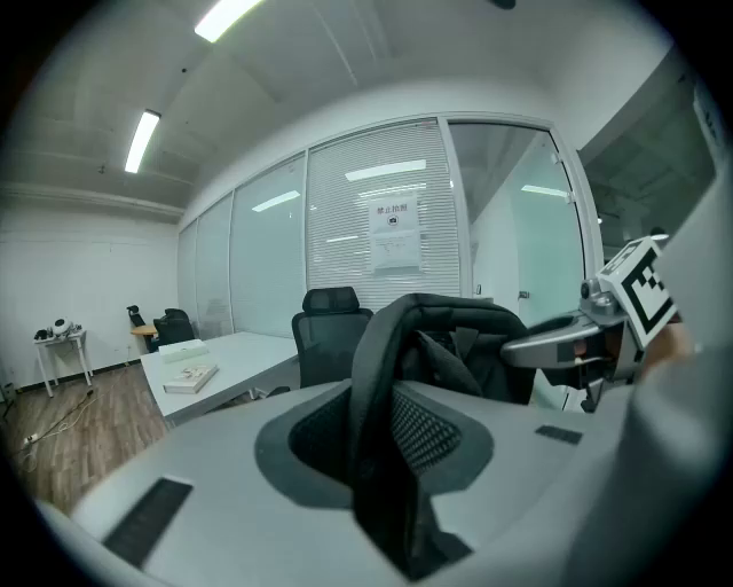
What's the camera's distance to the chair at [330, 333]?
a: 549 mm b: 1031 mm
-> b
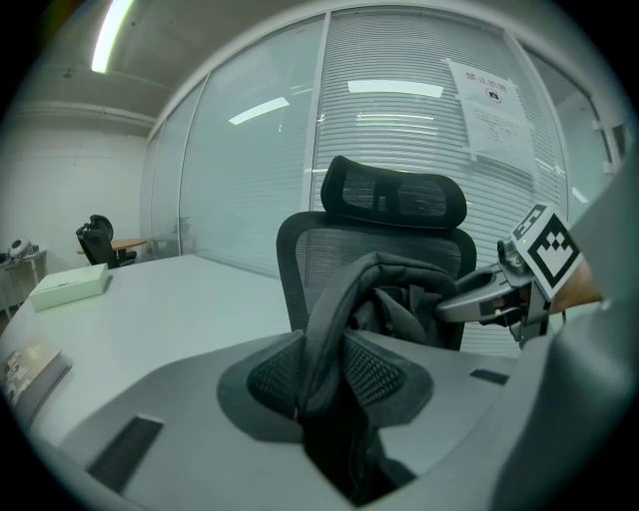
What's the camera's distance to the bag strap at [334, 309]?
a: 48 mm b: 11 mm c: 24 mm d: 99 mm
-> d
